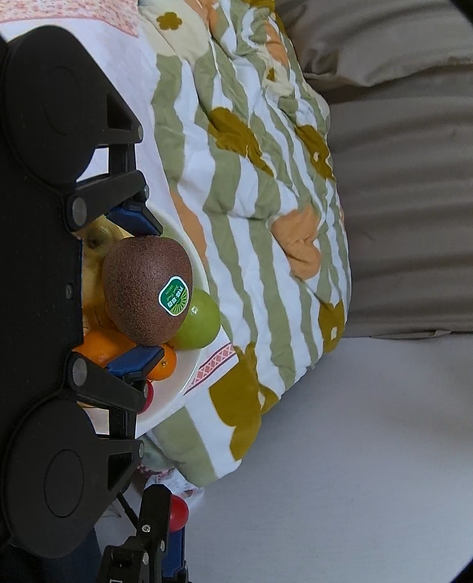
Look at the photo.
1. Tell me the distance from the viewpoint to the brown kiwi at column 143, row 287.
5.1 in
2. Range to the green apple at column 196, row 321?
8.5 in
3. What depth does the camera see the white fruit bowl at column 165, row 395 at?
9.2 in
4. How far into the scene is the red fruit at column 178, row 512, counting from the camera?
5.2 in
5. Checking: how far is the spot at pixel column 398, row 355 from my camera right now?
35.7 in
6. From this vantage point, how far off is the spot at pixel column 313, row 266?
30.6 in
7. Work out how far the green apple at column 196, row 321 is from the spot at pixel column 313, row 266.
25.5 in
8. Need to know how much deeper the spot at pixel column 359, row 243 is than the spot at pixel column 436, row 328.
11.4 in
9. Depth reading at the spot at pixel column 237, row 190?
21.9 in
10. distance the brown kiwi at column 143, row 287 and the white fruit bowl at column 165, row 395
5.6 in
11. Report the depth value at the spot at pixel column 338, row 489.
19.6 in
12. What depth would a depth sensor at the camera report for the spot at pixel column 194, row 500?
22.4 in
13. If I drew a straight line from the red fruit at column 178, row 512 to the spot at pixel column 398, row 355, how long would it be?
42.7 in
